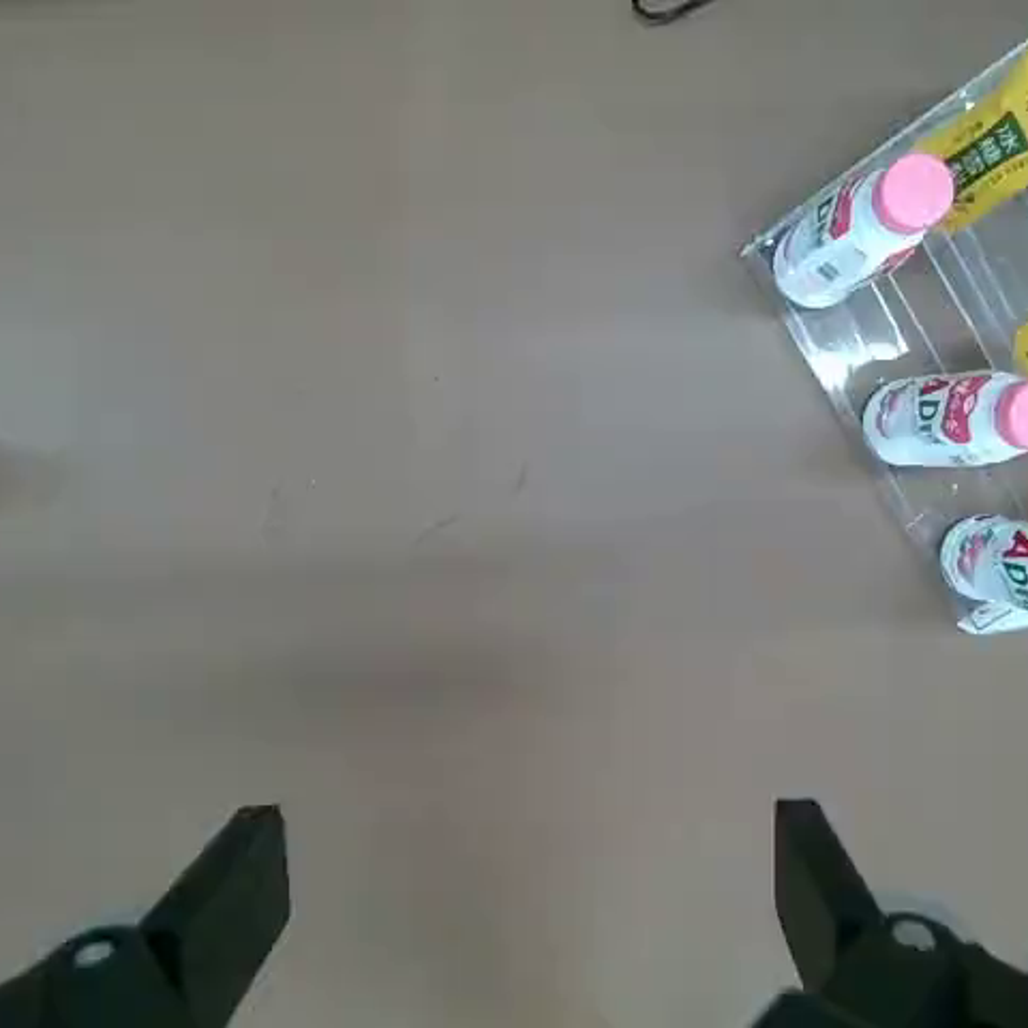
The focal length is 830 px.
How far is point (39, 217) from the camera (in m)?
0.624
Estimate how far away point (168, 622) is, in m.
0.655
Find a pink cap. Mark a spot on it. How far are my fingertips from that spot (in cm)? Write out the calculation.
Where the fingertips would meet: at (537, 808), depth ≈ 15.6 cm
Pink cap: at (915, 191), depth ≈ 44.3 cm
Ahead = object depth − fingertip depth = 44.3 − 15.6 = 28.7 cm
Right of the fingertips ≈ 18.7 cm
Down from the fingertips ≈ -23.0 cm
Distance = √(ahead² + right² + down²) = √(28.7² + 18.7² + (-23.0)²) = 41.3 cm
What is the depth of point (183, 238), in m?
0.628
